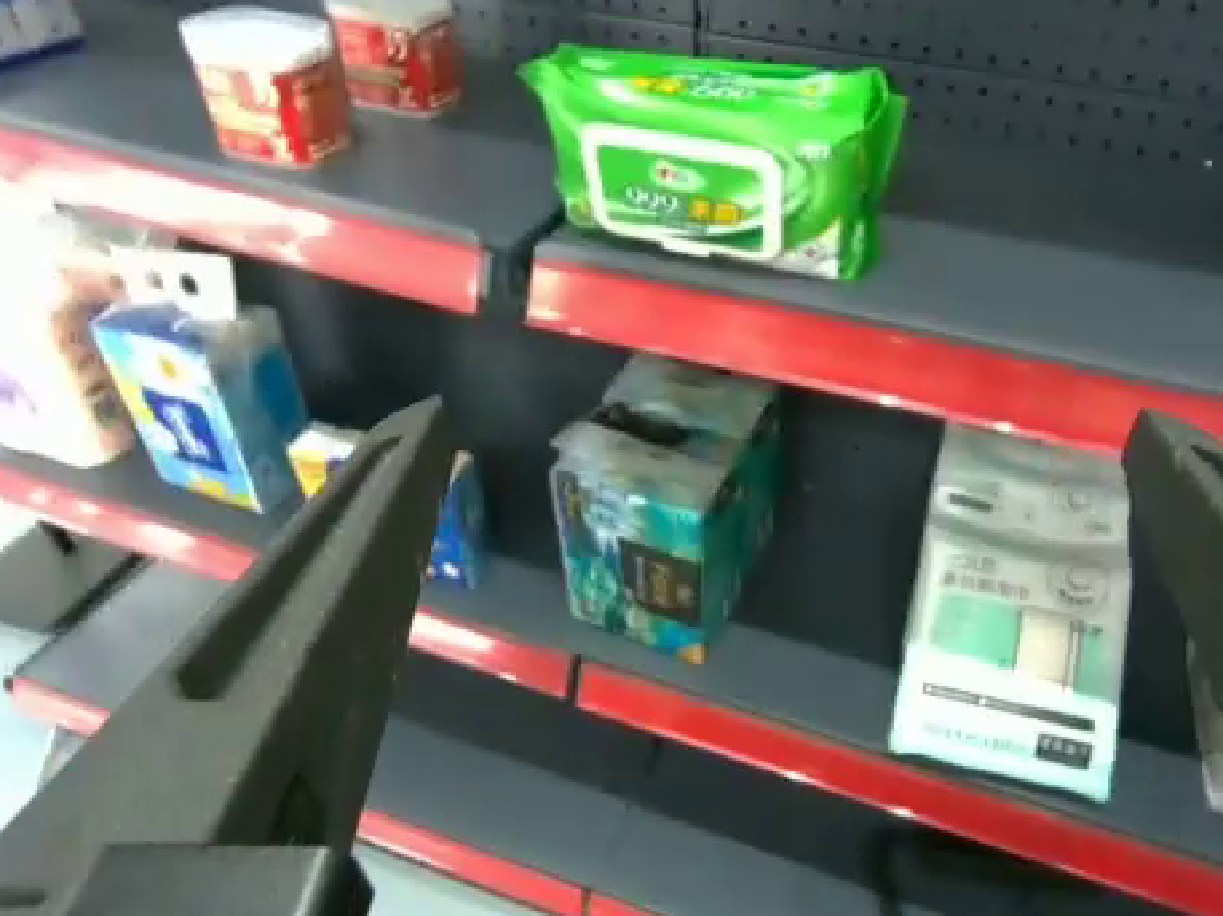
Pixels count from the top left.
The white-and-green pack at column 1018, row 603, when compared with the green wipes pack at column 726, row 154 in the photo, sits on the right.
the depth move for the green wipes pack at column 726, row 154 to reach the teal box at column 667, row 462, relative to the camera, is farther
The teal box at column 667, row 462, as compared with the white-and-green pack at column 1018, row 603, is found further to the left in the image.
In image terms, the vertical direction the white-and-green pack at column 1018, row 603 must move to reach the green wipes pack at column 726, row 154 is up.
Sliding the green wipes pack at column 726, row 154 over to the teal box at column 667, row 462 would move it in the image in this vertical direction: down.
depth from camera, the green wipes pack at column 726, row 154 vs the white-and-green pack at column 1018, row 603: closer
